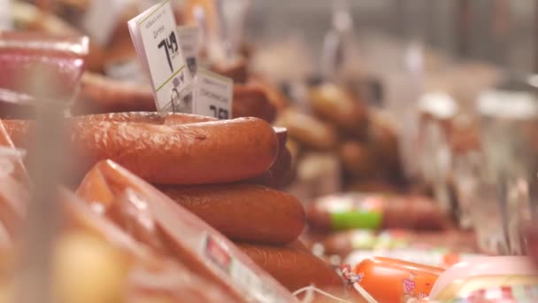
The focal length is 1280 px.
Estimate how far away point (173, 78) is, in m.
1.064
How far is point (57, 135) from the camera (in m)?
0.705
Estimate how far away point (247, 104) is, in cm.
128.7
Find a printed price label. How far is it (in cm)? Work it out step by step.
Position in the image: (213, 95)
Opposite edges: (205, 70), (220, 118)
Apparent size = √((220 − 205)² + (118 − 70)²) = 50 px
True size ≈ 4.5 cm
Depth = focal length × true size / apparent size = 1280 × 4.5 / 50 = 115.2 cm
